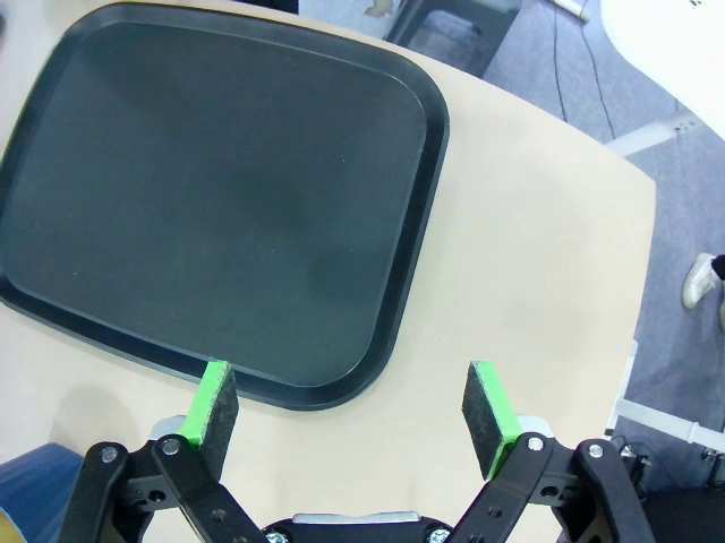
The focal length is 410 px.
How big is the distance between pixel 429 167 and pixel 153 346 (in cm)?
23.2

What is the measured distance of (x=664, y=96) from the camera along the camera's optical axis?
139.4cm

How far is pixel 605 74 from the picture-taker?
1.33 metres

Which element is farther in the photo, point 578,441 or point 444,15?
point 444,15

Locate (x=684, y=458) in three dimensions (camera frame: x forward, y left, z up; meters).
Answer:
(1.381, -1.534, -0.849)

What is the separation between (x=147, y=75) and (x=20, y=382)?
0.884ft

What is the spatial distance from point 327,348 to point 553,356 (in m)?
0.18

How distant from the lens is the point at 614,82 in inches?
52.70

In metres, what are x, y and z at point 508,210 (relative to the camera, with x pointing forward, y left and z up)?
(0.304, -0.113, 0.055)

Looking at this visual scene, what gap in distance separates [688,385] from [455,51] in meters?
1.67

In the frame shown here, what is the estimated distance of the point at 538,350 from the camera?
1.006 feet

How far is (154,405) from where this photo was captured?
0.858 ft

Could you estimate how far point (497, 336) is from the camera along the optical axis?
301 millimetres

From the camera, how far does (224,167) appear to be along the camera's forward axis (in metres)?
0.27

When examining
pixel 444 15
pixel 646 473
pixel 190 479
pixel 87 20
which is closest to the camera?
pixel 190 479

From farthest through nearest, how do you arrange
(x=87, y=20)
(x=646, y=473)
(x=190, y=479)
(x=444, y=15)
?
(x=646, y=473) > (x=444, y=15) > (x=87, y=20) > (x=190, y=479)

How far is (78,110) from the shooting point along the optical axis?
25.0 cm

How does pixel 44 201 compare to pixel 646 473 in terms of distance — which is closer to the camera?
pixel 44 201

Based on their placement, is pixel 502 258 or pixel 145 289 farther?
pixel 502 258

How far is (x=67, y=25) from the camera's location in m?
0.25

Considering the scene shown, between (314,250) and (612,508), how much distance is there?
0.24 m

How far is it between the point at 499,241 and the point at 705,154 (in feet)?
6.58

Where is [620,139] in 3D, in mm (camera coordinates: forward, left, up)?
(687, -524, 289)
